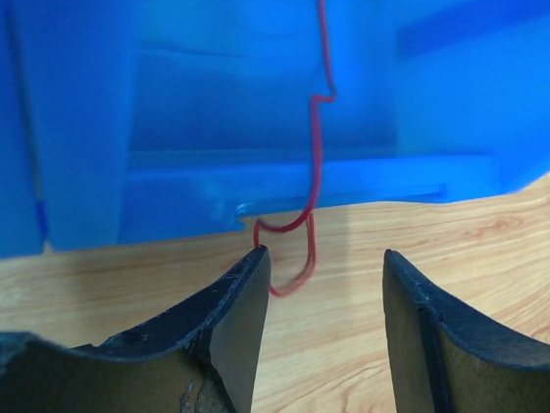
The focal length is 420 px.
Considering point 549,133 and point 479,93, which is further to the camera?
point 479,93

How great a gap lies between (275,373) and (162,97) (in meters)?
0.115

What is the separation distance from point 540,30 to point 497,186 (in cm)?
5.4

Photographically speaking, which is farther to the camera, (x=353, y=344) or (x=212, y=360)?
(x=353, y=344)

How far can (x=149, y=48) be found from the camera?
146mm

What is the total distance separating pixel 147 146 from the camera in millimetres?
148

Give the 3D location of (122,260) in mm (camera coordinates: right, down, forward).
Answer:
(-50, 18, 148)

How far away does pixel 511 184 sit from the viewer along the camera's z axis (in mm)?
144

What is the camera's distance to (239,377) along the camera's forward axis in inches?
3.98

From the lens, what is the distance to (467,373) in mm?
59

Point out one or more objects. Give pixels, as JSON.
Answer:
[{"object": "thin red cable", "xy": [318, 157]}]

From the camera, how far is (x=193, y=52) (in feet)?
0.498

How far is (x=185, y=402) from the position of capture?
0.063m

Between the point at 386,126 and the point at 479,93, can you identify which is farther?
the point at 386,126

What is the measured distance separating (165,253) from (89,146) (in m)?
0.092

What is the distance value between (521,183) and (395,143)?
6.1 centimetres

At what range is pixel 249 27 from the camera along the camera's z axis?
0.160m

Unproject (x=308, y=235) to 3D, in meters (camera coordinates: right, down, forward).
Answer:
(0.014, 0.012, 0.178)
